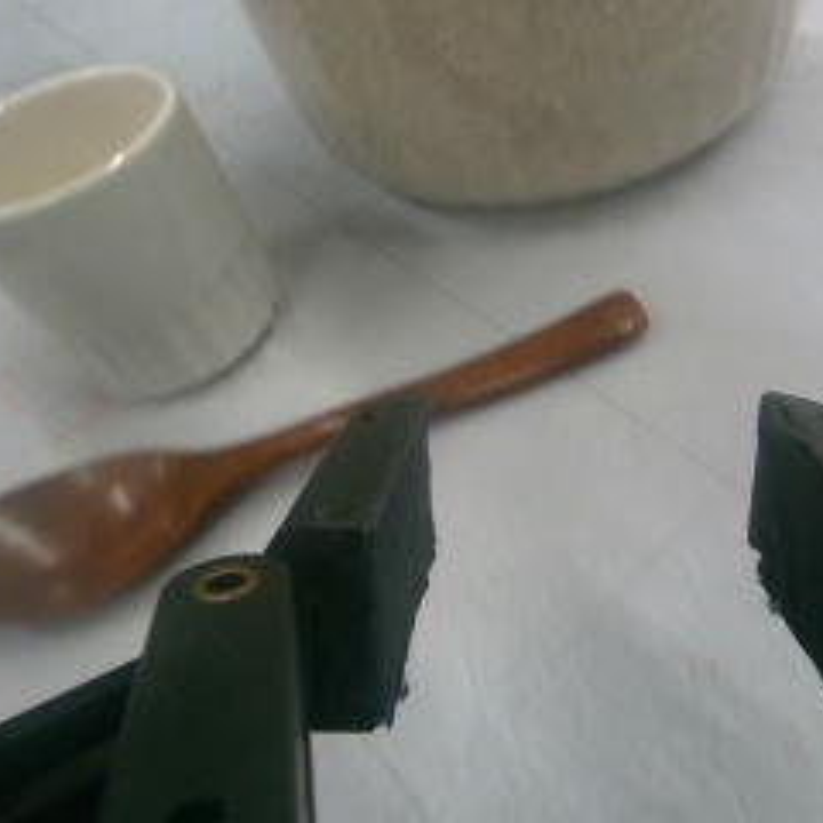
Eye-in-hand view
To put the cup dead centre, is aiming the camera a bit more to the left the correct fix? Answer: yes
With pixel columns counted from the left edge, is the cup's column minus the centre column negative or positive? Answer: negative
